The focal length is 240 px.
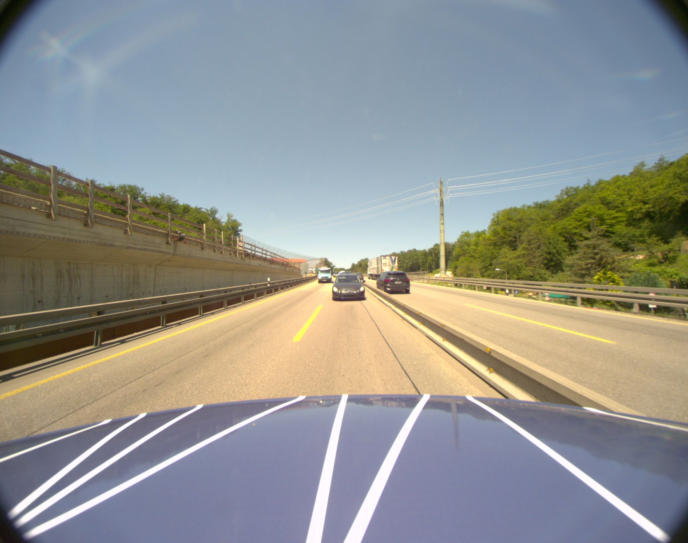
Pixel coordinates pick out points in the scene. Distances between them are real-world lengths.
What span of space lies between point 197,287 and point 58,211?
10.0m

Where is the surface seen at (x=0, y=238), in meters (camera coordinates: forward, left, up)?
(6.54, 9.35, 0.97)

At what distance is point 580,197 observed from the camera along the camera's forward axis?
66.1m

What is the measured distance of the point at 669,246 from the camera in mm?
42020

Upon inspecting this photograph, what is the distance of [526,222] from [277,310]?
8329 cm

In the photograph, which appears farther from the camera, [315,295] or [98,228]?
[315,295]

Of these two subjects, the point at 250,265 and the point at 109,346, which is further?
the point at 250,265

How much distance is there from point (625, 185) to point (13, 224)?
348 ft

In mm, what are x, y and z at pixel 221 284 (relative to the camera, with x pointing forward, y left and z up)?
(20843, 10691, -884)

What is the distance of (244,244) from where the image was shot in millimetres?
22910

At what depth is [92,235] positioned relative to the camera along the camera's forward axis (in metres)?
8.93

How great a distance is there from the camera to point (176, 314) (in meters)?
7.74

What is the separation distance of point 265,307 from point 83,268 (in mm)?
7169

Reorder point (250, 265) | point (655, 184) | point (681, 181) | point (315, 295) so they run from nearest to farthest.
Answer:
point (315, 295) → point (250, 265) → point (681, 181) → point (655, 184)

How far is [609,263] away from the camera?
30.1m

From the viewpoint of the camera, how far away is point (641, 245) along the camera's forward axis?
4407 centimetres

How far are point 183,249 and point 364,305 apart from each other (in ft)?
36.5

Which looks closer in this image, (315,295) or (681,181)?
(315,295)

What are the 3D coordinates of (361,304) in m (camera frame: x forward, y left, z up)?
(12.22, -0.80, -1.54)

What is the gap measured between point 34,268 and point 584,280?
154ft

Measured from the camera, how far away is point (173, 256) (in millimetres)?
13350

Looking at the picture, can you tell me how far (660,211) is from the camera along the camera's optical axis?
49.1 meters

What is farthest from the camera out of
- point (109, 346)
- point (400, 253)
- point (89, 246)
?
point (400, 253)
